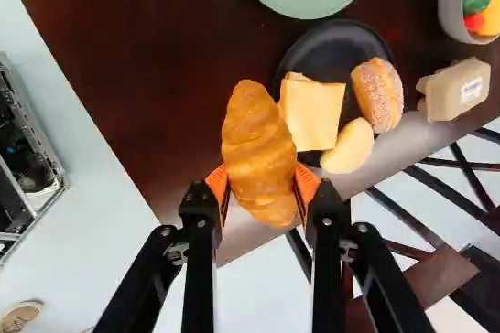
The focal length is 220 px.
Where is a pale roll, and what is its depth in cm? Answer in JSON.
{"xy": [348, 146], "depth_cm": 37.3}
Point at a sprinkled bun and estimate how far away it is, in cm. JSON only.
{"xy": [379, 95], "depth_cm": 35.3}
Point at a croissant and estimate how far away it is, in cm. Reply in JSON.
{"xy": [259, 154], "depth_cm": 16.4}
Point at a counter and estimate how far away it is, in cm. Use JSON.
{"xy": [118, 30], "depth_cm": 26.1}
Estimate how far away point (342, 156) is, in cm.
37.4
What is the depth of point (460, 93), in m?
0.40
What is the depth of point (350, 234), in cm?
12.4
